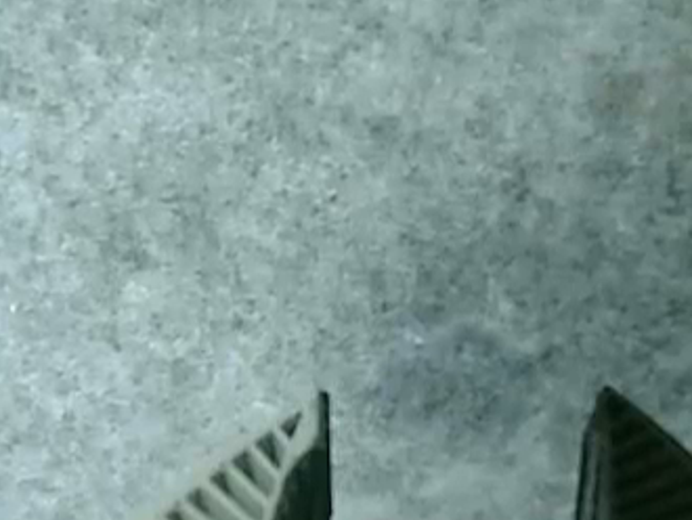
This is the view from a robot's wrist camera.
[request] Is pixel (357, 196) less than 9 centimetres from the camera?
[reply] no
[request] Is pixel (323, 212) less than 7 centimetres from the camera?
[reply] no
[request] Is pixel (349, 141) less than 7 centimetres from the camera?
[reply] no
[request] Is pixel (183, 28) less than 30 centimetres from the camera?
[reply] yes
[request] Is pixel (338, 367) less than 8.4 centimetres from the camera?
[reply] no
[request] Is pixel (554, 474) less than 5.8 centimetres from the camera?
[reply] no
